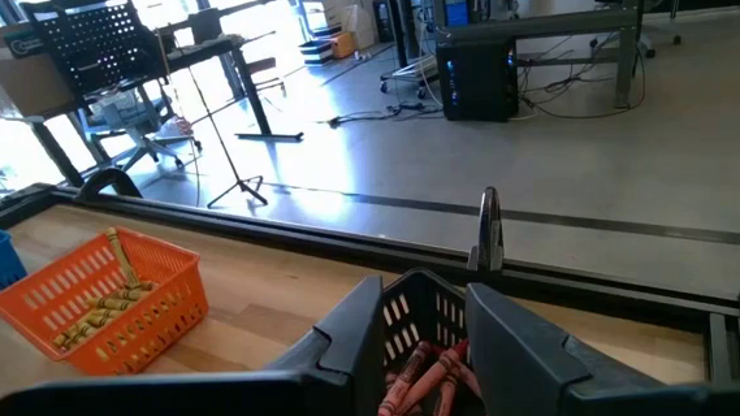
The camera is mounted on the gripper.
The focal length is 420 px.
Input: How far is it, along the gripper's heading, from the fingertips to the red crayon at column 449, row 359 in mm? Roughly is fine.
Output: Approximately 107 mm.
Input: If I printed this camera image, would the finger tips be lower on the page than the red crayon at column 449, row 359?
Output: No.
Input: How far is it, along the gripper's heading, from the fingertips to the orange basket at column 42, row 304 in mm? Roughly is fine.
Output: Approximately 223 mm.
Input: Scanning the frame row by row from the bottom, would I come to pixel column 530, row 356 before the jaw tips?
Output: Yes.
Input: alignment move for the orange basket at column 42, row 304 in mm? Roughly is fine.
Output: 321 mm left / 138 mm down.
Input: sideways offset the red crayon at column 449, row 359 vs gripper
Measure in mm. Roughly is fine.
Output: 22 mm right.
